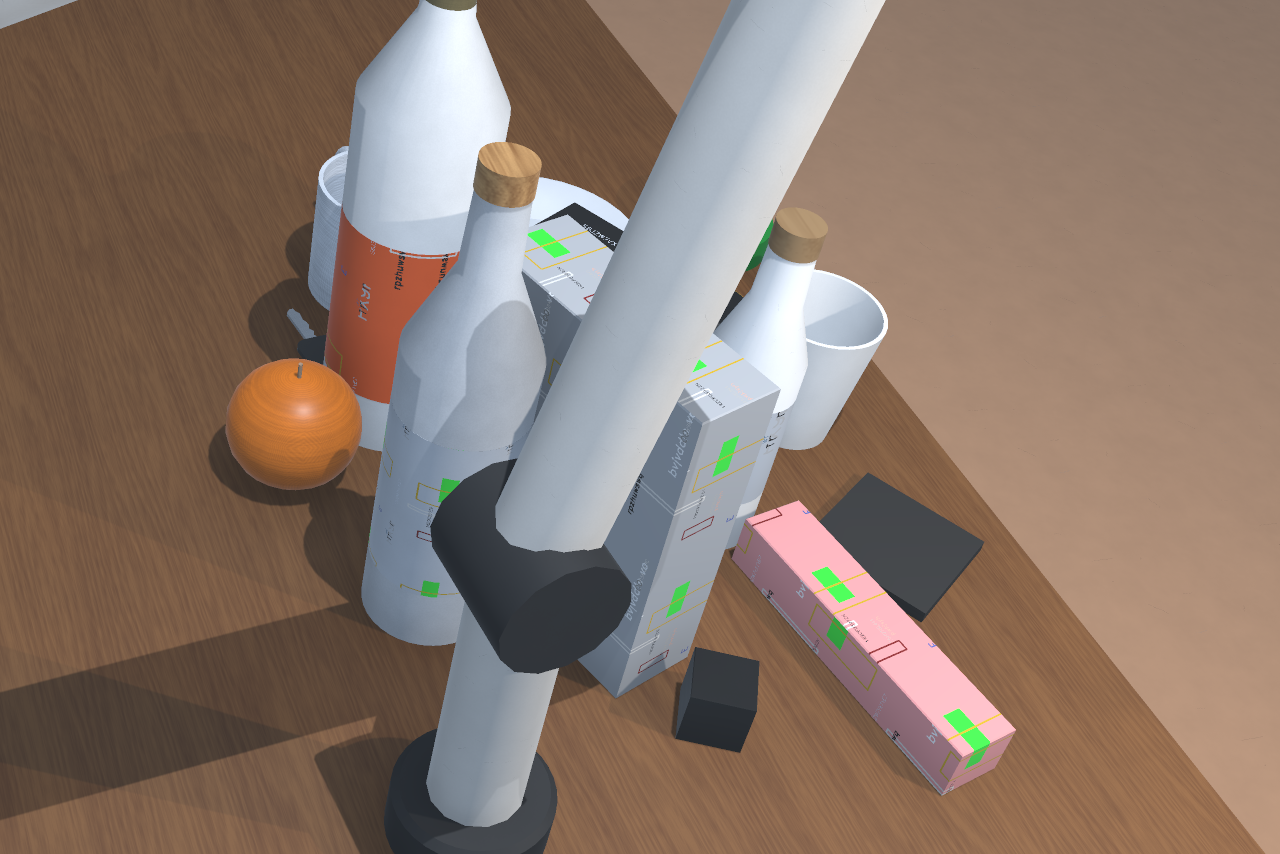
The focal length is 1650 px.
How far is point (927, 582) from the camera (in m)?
1.051
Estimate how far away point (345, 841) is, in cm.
82.6
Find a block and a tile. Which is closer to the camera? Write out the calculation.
Block: at (718, 700), depth ~ 89.9 cm
Tile: at (901, 544), depth ~ 107.3 cm
Depths: 89.9 < 107.3
Answer: block
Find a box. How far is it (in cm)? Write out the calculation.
Position in the image: (873, 647)
Endpoints: (758, 514), (986, 771)
Apparent span = sqrt((986 - 758)**2 + (771 - 514)**2) = 344 px
True span ~ 20.5 cm
Depth = focal length * true span / apparent span = 1650 * 20.5 / 344 = 98.3 cm
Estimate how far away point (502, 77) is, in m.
1.438
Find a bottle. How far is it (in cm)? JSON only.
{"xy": [456, 399], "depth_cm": 81.7}
